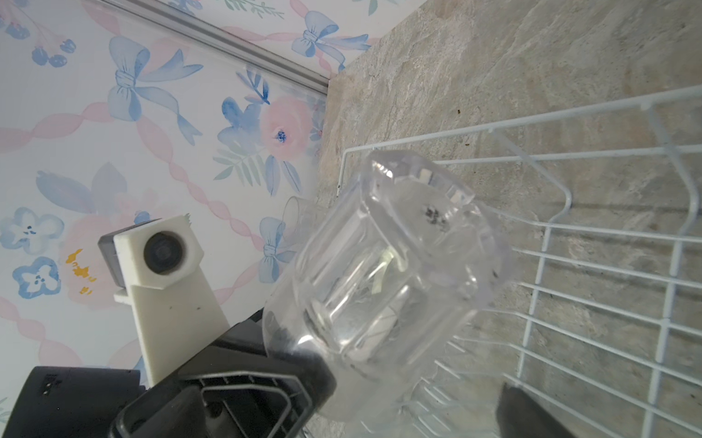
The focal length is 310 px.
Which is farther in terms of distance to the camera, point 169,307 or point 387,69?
point 387,69

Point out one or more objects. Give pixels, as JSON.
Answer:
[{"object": "glass", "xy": [388, 276]}]

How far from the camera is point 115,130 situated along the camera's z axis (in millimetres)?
572

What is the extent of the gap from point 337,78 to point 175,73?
0.329 m

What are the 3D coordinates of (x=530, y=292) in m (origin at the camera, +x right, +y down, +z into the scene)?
(0.165, 0.064, 0.284)

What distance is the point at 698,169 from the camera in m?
0.207

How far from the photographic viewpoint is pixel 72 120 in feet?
1.773

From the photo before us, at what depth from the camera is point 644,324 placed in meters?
0.215

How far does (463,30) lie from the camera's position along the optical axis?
0.407 metres

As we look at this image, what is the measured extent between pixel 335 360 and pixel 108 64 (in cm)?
70.2

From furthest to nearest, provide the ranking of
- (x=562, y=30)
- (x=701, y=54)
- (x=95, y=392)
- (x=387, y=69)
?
1. (x=387, y=69)
2. (x=562, y=30)
3. (x=701, y=54)
4. (x=95, y=392)

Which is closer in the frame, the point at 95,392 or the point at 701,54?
the point at 95,392

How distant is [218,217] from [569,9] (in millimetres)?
635

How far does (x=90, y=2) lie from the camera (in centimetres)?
56.2

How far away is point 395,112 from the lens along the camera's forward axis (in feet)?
1.670

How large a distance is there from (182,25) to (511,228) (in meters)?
0.679

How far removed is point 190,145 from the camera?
25.14 inches

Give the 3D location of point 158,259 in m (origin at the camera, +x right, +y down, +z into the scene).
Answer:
(-0.103, 0.021, 0.167)
